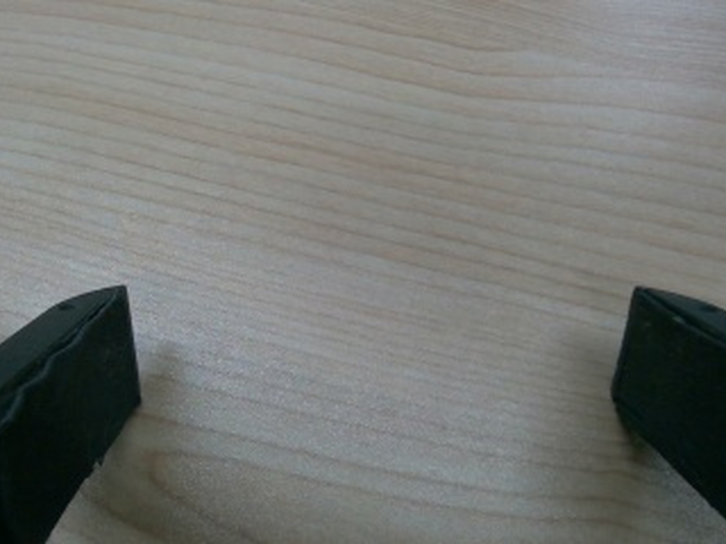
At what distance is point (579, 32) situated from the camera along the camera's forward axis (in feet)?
0.477

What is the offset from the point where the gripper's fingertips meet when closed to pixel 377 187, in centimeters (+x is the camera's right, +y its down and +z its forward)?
(0.2, -2.6, 0.4)

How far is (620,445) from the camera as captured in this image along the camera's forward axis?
0.308ft

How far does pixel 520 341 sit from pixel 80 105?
12.3cm

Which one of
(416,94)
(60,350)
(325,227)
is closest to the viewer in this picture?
(60,350)

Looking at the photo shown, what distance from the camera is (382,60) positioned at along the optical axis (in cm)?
13.7

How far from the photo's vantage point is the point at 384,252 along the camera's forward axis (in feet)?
0.358

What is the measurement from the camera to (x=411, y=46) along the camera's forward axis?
140 mm

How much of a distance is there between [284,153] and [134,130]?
3.9 centimetres

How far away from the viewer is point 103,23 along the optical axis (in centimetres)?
13.9

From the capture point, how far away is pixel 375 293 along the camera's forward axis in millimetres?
105

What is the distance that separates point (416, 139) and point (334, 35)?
0.144 ft

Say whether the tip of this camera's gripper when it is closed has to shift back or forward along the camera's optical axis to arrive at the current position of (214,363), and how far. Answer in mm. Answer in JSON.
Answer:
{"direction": "back", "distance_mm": 17}

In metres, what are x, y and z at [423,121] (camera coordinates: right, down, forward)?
(0.015, -0.039, 0.127)

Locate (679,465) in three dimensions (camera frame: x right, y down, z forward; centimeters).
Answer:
(4.6, 2.8, 7.5)

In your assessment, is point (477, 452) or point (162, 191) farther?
point (162, 191)

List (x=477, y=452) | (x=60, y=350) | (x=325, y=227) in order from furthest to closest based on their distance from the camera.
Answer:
1. (x=325, y=227)
2. (x=477, y=452)
3. (x=60, y=350)

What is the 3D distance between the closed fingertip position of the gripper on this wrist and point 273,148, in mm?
45

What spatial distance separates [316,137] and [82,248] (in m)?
0.061

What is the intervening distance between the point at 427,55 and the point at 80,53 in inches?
3.84

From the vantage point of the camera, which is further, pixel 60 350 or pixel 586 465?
pixel 586 465

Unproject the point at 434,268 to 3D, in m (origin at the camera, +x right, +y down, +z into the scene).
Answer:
(0.015, -0.001, 0.108)

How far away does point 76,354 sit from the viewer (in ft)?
0.213

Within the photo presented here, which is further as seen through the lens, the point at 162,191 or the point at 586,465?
the point at 162,191

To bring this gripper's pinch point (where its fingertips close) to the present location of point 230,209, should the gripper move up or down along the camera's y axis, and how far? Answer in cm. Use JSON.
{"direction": "up", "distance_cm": 2.1}

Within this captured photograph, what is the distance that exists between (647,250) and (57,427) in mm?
118

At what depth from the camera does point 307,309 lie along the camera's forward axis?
0.335 ft
